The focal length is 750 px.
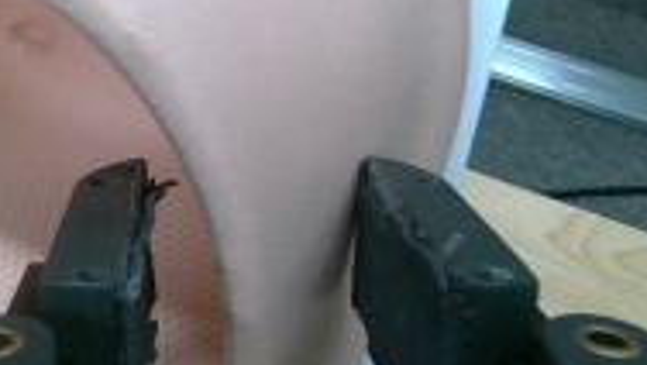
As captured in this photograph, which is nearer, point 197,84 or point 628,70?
point 197,84

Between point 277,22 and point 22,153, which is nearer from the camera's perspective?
point 277,22

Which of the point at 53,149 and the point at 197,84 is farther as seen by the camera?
the point at 53,149

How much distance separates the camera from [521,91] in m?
1.220

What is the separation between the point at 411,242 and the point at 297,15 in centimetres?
3.0

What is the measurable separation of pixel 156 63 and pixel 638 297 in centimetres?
32.5

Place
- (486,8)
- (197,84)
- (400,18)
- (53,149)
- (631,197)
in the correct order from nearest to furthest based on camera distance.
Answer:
(197,84)
(400,18)
(53,149)
(486,8)
(631,197)

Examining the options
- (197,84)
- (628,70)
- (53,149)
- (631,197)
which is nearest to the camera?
(197,84)

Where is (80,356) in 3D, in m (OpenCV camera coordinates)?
(-0.024, 0.017, 0.071)

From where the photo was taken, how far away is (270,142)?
8.2cm

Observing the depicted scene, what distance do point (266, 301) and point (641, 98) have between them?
1.265m

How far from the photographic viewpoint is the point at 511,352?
0.254 ft

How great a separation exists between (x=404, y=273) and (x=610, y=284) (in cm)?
29.6

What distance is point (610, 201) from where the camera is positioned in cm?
114.6

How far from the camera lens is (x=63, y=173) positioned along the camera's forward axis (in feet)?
0.431

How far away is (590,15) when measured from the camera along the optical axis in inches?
51.64

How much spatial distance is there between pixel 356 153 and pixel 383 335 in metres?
0.023

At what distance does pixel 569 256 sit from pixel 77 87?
272 mm

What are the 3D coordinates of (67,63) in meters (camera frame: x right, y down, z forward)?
(-0.051, -0.024, 0.144)

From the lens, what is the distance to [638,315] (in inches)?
13.72

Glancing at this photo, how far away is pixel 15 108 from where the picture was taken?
0.137 meters

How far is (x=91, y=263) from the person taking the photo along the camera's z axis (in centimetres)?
7.4

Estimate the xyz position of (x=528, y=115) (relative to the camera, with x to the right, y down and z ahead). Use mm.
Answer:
(301, -101, 1200)
